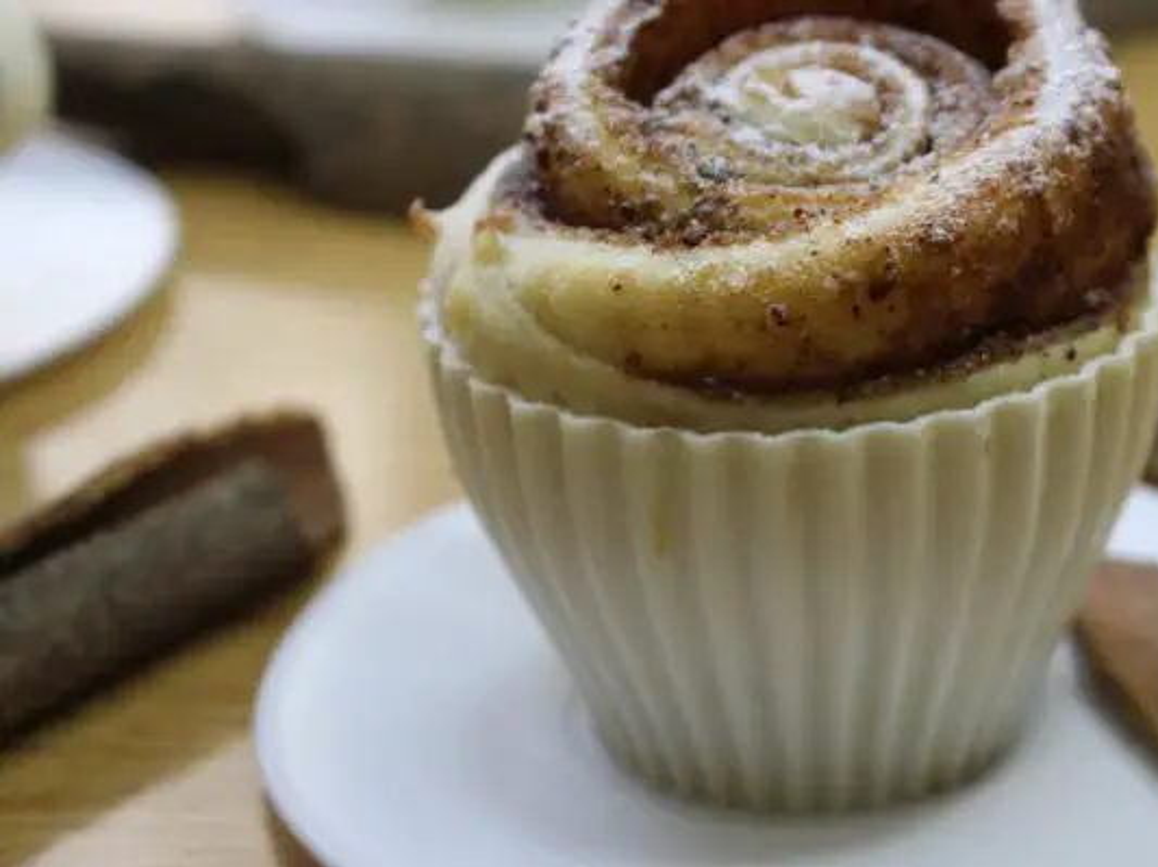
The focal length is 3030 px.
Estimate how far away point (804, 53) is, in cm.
28.3
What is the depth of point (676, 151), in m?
0.27
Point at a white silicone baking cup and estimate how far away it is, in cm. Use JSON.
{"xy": [809, 574], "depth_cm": 26.6}
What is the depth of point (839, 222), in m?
0.26
